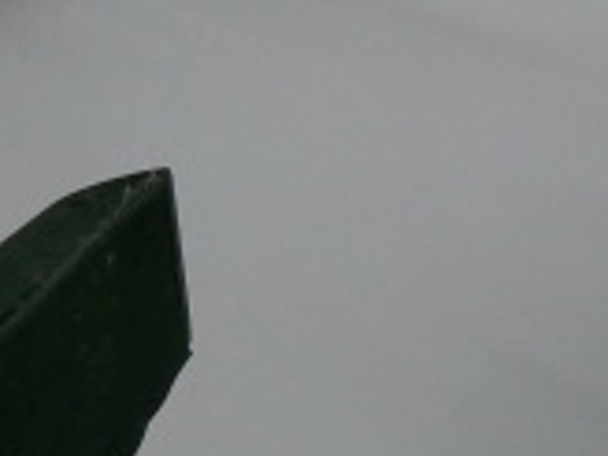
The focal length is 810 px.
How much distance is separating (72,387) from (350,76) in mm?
285

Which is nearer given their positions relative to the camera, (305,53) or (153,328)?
(153,328)

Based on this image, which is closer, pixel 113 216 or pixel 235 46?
pixel 113 216

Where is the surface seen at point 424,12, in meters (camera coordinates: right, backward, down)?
(0.056, -0.368, -0.100)

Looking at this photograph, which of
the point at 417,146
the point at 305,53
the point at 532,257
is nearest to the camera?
the point at 532,257

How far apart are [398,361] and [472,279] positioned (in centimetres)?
3.7

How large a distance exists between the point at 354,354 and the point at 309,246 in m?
0.048

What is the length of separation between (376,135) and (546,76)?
0.248 ft

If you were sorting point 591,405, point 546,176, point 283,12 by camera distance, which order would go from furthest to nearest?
point 283,12
point 546,176
point 591,405

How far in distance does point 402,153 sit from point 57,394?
24.3cm

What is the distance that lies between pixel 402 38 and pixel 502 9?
0.161 feet

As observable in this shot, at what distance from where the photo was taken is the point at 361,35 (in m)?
0.366

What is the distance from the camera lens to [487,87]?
322 millimetres

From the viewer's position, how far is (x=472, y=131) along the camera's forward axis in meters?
0.306

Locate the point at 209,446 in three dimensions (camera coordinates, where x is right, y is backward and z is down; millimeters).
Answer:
(-25, -244, 61)

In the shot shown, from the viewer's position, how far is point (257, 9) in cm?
39.8

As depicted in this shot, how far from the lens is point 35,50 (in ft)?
1.355

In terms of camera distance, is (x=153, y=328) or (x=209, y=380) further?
(x=209, y=380)

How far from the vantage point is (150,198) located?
85mm

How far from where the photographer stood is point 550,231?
0.264 metres

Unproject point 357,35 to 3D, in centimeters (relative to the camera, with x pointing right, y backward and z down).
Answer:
(2.4, -36.6, -8.8)

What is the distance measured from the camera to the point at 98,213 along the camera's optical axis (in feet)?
0.270

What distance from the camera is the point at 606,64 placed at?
315mm
